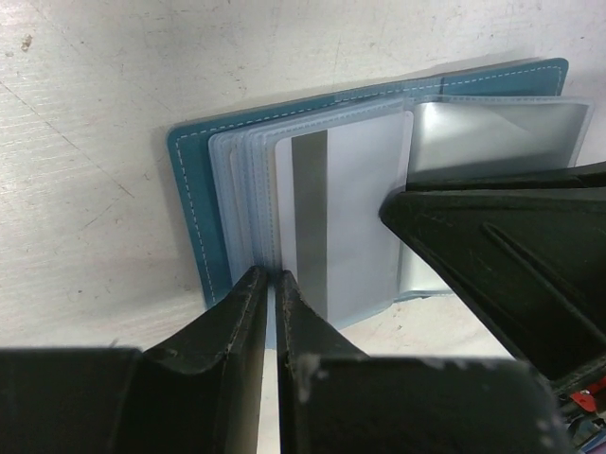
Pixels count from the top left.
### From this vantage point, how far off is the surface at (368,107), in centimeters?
Close to 14.2 centimeters.

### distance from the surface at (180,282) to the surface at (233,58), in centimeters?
It's about 8.1 centimeters.

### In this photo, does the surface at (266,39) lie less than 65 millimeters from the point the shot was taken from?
no

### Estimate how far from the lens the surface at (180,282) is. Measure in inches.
It's about 6.0 inches away.

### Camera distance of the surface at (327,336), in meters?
About 0.085 meters.

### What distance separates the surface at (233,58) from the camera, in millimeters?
124 millimeters from the camera.

